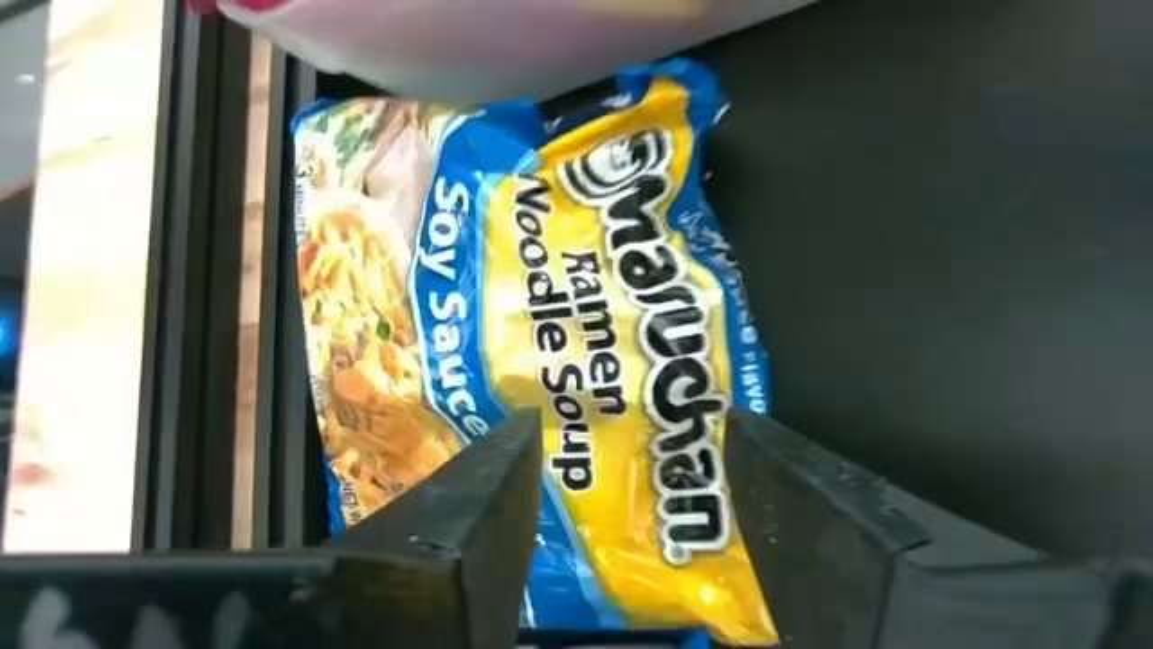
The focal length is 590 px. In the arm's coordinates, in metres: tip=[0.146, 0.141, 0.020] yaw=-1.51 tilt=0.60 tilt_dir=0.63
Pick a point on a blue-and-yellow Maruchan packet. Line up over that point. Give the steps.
Blue-and-yellow Maruchan packet: at (539, 309)
Spot straight below the gripper: (639, 431)
Gap right in the image: about -0.019 m
Gap up in the image: about 0.024 m
Image right, in the arm's axes = (cos(yaw), sin(yaw)) = (cos(-1.51), sin(-1.51)) = (0.061, -0.998)
Image up, in the arm's axes = (-sin(yaw), cos(yaw)) = (0.998, 0.061)
Move = gap right * image right + gap up * image up = -0.019 * (0.061, -0.998) + 0.024 * (0.998, 0.061) = (0.023, 0.020) m
Target = tip + move = (0.146, 0.141) + (0.023, 0.020) = (0.169, 0.161) m
Length of the move = sqrt(0.023^2 + 0.020^2) = 0.030 m
Lined up before the move (within 0.02 m)? 0.030 >= 0.02, so no
